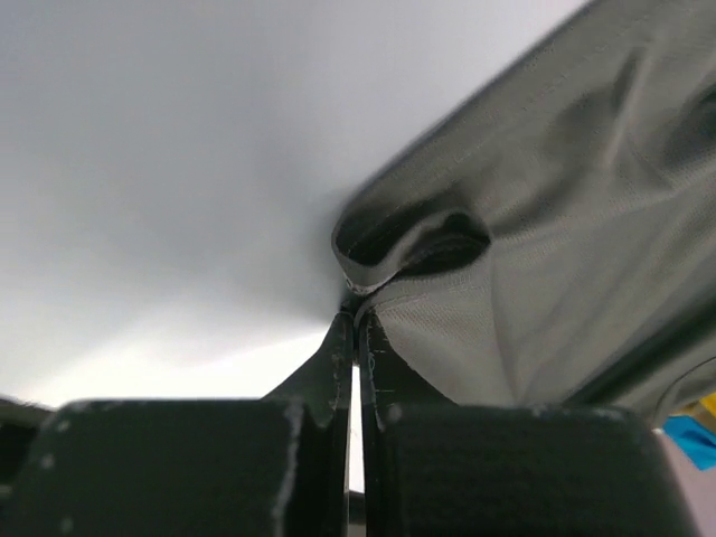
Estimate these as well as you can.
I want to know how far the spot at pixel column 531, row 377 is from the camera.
24.7 cm

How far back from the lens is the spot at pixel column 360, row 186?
11.0 cm

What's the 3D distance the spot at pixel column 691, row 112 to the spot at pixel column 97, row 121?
17.2 cm

